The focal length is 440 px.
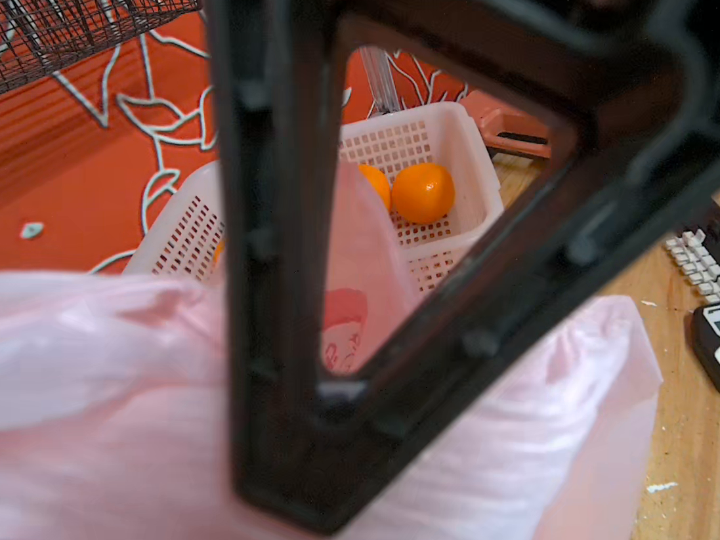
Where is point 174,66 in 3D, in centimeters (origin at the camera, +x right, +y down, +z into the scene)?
(-22.8, -24.4, 58.5)

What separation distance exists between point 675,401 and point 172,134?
614mm

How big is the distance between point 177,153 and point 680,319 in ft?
1.976

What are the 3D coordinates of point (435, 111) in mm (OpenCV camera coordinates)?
(96, -183, 522)

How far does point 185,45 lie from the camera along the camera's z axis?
58.8 centimetres

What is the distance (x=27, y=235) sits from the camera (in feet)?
1.699

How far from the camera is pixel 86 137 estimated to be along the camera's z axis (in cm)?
53.5

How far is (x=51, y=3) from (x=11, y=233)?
0.218 metres

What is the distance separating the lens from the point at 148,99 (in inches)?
22.52

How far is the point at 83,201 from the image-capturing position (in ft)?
1.797

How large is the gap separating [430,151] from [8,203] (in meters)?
0.448

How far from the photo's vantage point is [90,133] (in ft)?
1.761

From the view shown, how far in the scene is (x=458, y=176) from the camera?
1.628 ft

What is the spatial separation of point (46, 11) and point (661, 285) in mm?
627

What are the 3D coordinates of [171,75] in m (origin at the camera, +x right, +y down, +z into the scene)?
(-0.231, -0.232, 0.584)

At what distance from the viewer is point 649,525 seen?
255 mm

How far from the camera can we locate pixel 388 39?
61 mm
